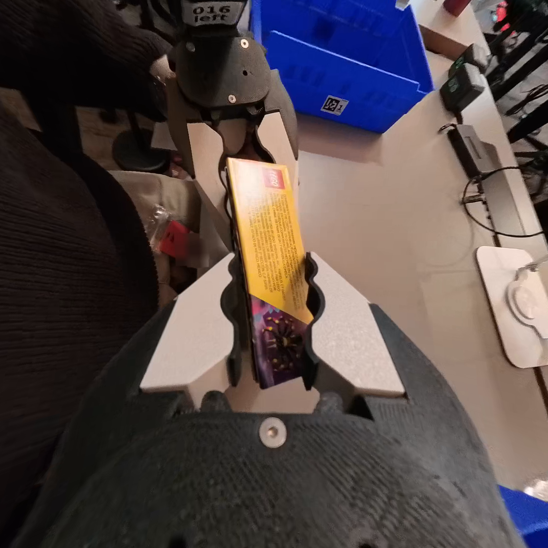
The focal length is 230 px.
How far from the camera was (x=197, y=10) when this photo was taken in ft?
0.477

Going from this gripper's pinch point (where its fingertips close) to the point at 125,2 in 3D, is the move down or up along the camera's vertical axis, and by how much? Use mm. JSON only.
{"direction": "up", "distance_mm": 1352}

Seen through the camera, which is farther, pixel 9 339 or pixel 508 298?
pixel 508 298

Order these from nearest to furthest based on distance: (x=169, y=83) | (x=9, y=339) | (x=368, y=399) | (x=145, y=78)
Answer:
(x=368, y=399) → (x=9, y=339) → (x=169, y=83) → (x=145, y=78)

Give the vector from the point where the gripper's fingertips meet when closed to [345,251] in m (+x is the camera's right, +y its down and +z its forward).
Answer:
(0.112, -0.021, 0.210)

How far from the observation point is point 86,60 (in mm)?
237

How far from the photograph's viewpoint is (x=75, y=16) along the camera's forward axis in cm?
21.5

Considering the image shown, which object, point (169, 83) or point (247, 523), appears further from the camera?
point (169, 83)

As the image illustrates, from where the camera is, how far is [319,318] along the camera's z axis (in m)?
0.086

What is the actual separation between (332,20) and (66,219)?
57.4 cm

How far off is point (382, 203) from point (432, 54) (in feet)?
1.806

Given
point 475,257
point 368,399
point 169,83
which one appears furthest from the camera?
point 475,257

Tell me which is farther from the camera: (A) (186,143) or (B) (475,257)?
(B) (475,257)

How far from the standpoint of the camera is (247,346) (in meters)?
0.282

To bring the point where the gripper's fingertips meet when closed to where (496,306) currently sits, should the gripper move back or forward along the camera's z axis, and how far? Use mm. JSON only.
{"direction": "forward", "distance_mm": 267}

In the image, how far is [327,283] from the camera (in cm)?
10.3

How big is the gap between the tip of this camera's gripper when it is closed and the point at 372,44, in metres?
0.597

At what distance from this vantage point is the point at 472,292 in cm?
41.8

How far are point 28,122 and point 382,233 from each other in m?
1.434

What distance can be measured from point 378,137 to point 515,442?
1.867 feet

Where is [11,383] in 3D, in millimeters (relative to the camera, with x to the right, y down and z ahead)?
(-162, 68, 142)

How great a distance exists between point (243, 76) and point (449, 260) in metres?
0.445

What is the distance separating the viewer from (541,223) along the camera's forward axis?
1.493 meters

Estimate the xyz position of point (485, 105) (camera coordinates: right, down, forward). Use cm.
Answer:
(56.9, -45.4, 62.0)

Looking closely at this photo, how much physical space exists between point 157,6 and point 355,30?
1076 millimetres

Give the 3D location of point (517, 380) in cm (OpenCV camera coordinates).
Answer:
(41.5, 18.1, 39.1)

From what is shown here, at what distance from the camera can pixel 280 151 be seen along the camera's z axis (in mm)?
191
